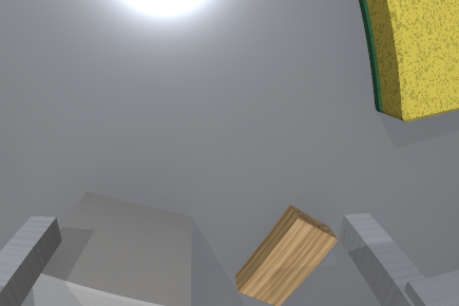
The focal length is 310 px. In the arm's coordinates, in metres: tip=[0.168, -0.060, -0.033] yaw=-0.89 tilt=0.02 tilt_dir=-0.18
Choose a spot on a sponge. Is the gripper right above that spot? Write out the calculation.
Sponge: at (428, 44)
Where the gripper would land: (198, 175)
Offset right in the picture ~ 0.099 m
Offset up in the picture ~ 0.067 m
Picture right, in the arm's axes = (cos(yaw), sin(yaw)) = (cos(-0.89), sin(-0.89)) = (0.629, -0.777)
Picture up, in the arm's axes = (-sin(yaw), cos(yaw)) = (0.777, 0.629)
Move = offset right * picture right + offset up * picture up = 0.099 * (0.629, -0.777) + 0.067 * (0.777, 0.629) = (0.114, -0.035) m
New position = tip + move = (0.168, -0.060) + (0.114, -0.035) = (0.282, -0.095) m
Length of the move = sqrt(0.114**2 + (-0.035)**2) = 0.119 m
Lined up (within 0.02 m)? 0.119 >= 0.02, so no
